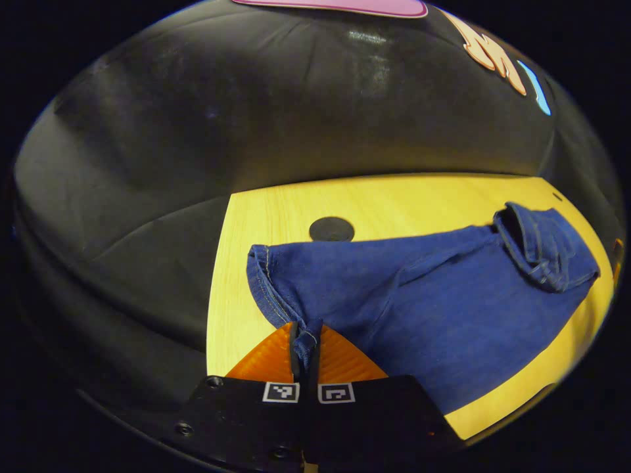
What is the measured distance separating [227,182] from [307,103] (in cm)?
17.9

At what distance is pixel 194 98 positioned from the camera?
17.5 centimetres

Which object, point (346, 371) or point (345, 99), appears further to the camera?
point (345, 99)

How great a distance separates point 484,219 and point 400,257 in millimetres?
209

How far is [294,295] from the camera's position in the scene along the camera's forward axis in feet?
0.599

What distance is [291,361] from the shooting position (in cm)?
8.8

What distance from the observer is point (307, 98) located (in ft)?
0.709

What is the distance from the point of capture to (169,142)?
0.213m

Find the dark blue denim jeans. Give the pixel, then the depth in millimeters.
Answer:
(428, 295), 172 millimeters

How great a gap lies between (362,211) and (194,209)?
27.8 cm

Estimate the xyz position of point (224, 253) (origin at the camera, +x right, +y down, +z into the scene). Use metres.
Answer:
(-0.109, 0.024, 0.235)

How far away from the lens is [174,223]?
0.325m

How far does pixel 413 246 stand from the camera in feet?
0.721

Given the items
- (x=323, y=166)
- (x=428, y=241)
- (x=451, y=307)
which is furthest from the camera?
(x=323, y=166)

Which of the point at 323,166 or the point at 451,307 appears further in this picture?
the point at 323,166

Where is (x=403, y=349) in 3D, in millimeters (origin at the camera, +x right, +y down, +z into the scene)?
(73, 104, 137)

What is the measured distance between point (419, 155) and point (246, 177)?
30.1 centimetres

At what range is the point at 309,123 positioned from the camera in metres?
0.250
